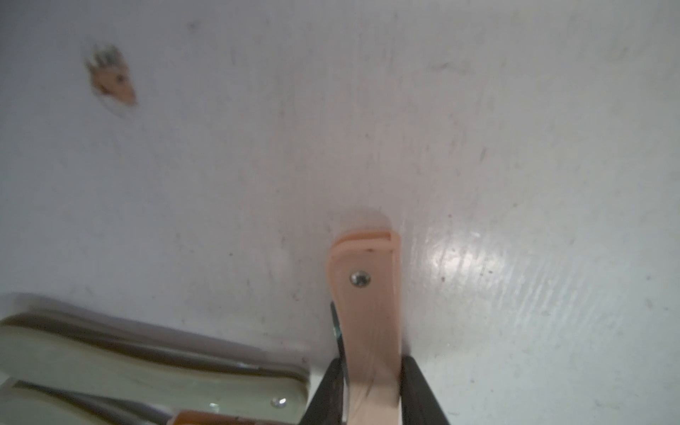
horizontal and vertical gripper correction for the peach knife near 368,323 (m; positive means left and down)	(-0.005, -0.030)
